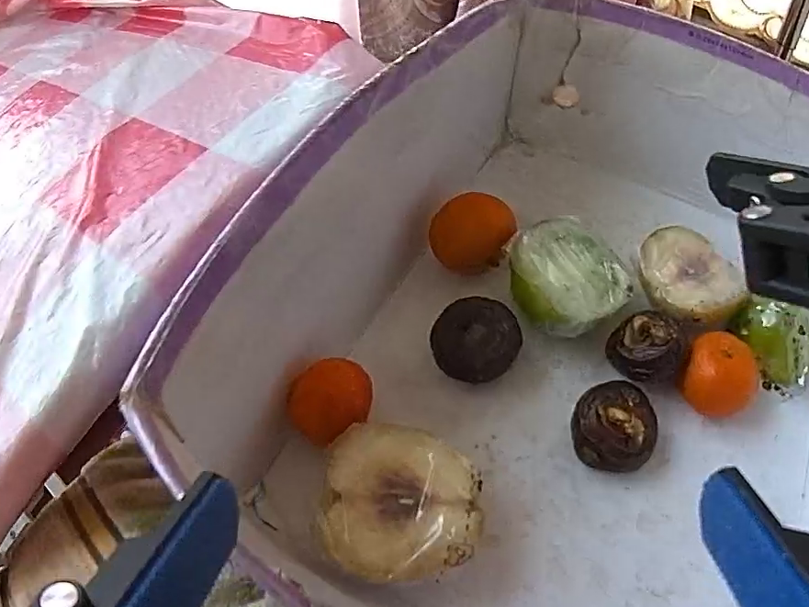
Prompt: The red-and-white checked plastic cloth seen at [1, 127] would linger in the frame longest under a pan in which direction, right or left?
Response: left

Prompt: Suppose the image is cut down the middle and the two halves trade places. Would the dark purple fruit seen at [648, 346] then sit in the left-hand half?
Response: yes

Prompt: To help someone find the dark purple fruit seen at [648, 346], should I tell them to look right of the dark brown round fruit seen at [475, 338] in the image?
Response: yes

